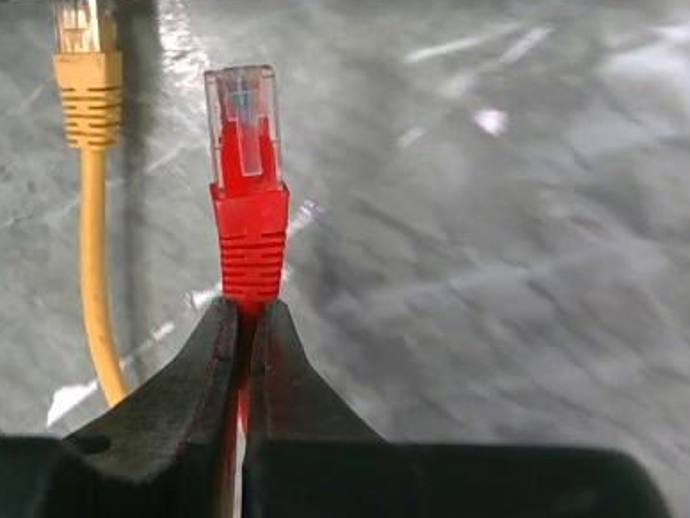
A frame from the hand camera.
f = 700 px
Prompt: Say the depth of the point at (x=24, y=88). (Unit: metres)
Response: 0.169

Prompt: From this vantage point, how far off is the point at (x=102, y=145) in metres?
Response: 0.154

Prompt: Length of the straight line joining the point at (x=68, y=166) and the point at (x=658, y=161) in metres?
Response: 0.140

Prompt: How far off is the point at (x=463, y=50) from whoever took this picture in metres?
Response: 0.153

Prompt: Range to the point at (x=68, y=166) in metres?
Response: 0.174

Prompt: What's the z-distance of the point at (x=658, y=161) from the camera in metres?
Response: 0.156

